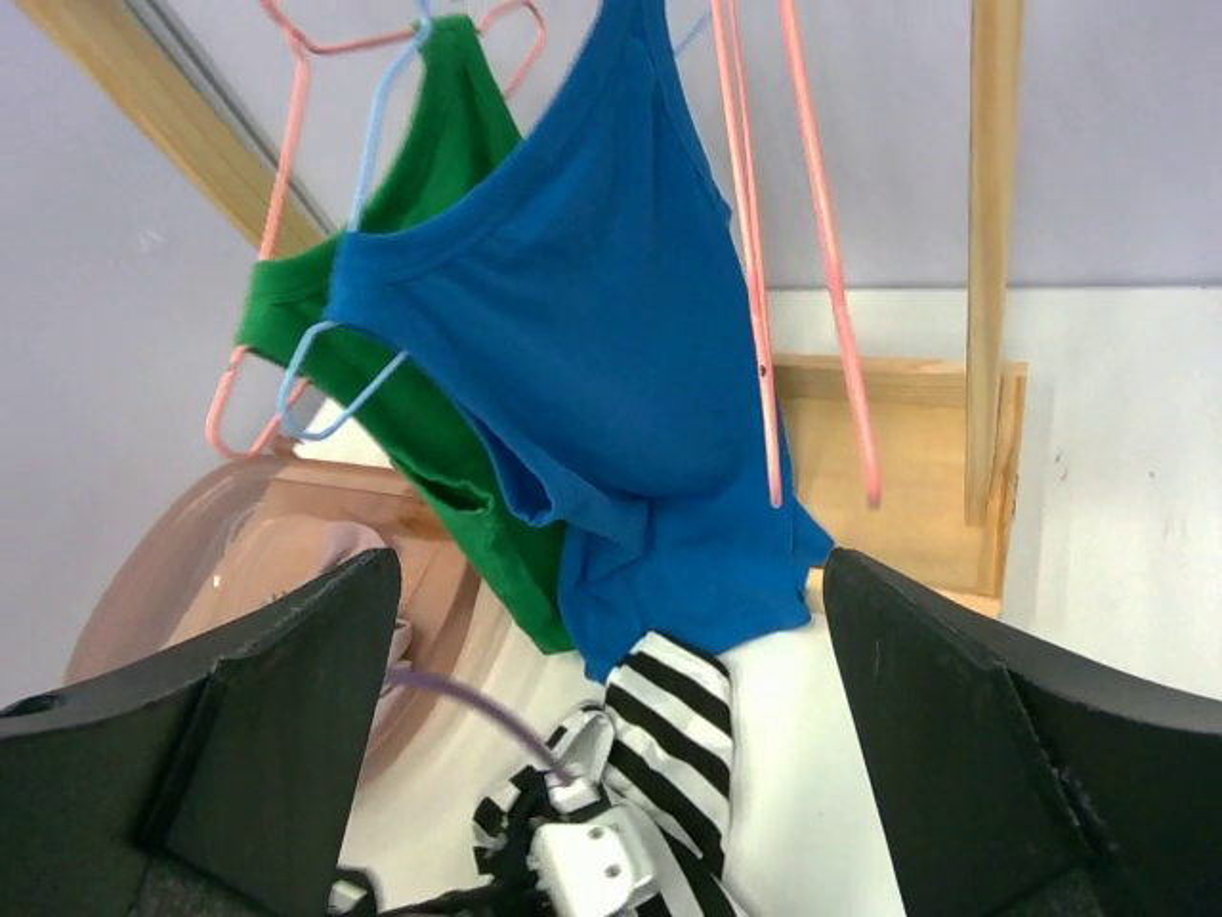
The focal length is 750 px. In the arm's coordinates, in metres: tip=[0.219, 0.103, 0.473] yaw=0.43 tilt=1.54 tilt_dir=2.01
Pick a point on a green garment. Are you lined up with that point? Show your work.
Green garment: at (464, 132)
Spot straight below the gripper: (852, 904)
Gap right in the image ≈ -0.134 m
Gap up in the image ≈ 0.401 m
Image right, in the arm's axes = (cos(yaw), sin(yaw)) = (cos(0.43), sin(0.43)) = (0.909, 0.417)
Image up, in the arm's axes = (-sin(yaw), cos(yaw)) = (-0.417, 0.909)
Move = gap right × image right + gap up × image up = -0.134 × (0.909, 0.417) + 0.401 × (-0.417, 0.909) = (-0.289, 0.309) m
Goal = tip + move = (0.219, 0.103) + (-0.289, 0.309) = (-0.070, 0.412) m
Length of the move = √((-0.289)² + 0.309²) = 0.423 m
Lined up (within 0.02 m)? 0.423 ≥ 0.02, so no
